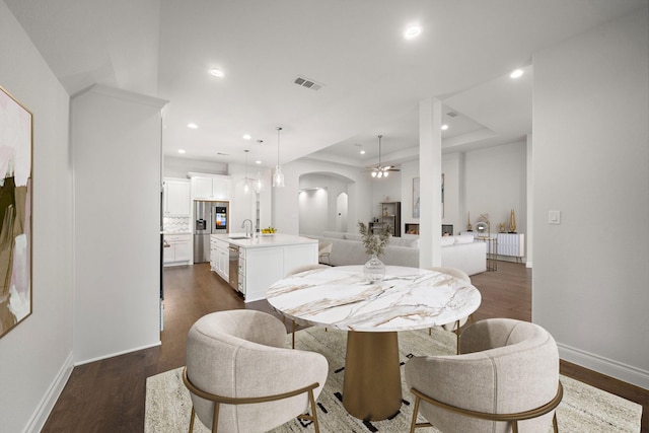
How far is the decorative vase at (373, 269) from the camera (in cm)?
183.9
